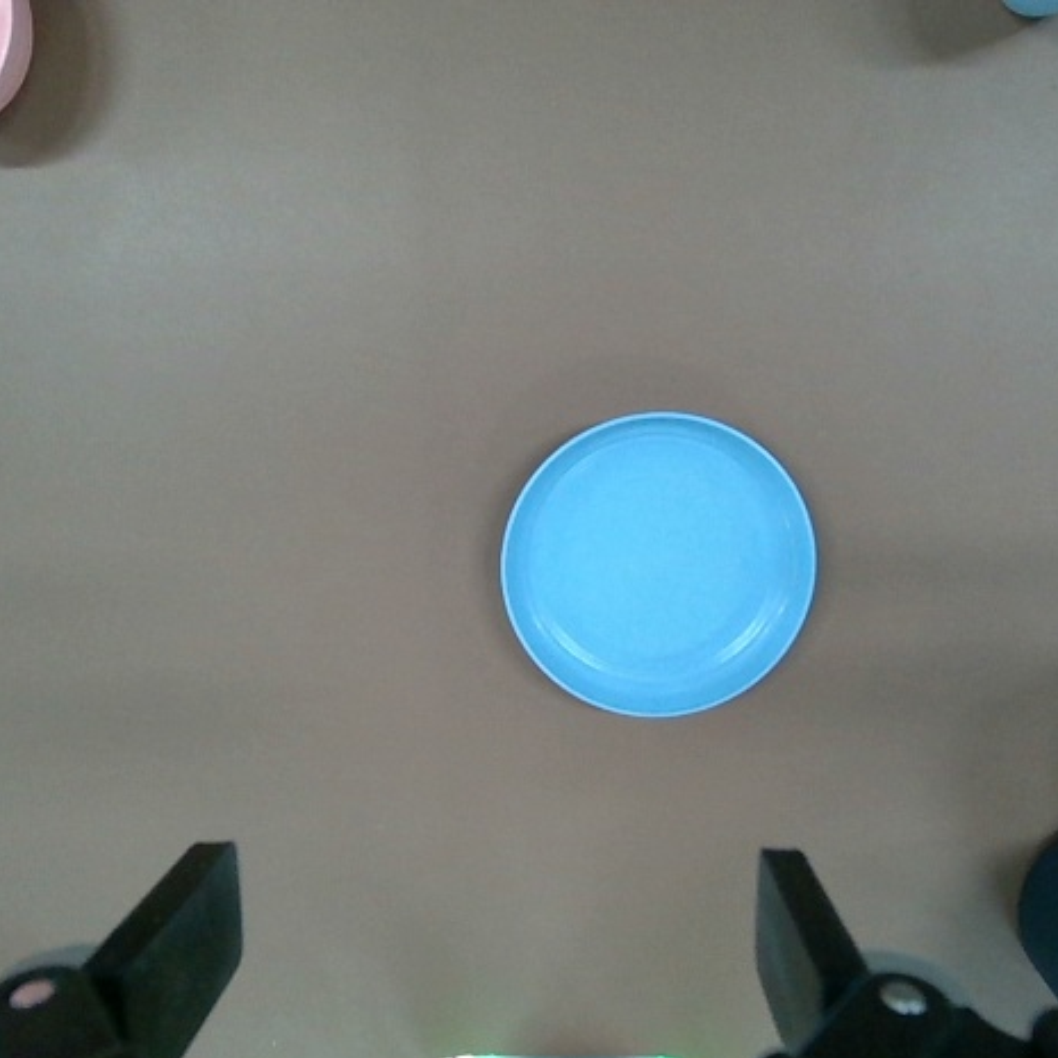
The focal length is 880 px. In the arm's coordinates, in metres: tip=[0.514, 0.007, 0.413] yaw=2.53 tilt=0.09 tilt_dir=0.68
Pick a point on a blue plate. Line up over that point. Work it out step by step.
Blue plate: pixel (658, 567)
Going straight down, the gripper lands at: (557, 514)
Gap right in the image ≈ 0.065 m
Gap up in the image ≈ -0.036 m
Image right, in the arm's axes = (cos(yaw), sin(yaw)) = (cos(2.53), sin(2.53)) = (-0.819, 0.574)
Image up, in the arm's axes = (-sin(yaw), cos(yaw)) = (-0.574, -0.819)
Move = gap right × image right + gap up × image up = 0.065 × (-0.819, 0.574) + (-0.036) × (-0.574, -0.819) = (-0.033, 0.067) m
New position = tip + move = (0.514, 0.007) + (-0.033, 0.067) = (0.481, 0.074) m
Distance to move = √((-0.033)² + 0.067²) = 0.075 m
Lined up before moving (within 0.02 m)? 0.075 ≥ 0.02, so no
